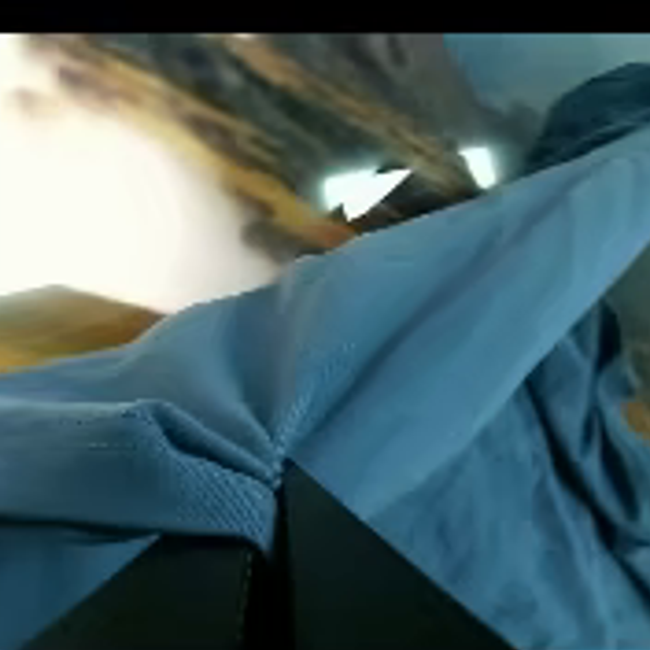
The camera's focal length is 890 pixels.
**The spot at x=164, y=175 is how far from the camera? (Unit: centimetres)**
41.4 centimetres

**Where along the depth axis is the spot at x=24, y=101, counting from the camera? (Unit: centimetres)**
37.3 centimetres

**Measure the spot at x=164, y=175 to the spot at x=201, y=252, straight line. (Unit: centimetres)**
4.0 centimetres

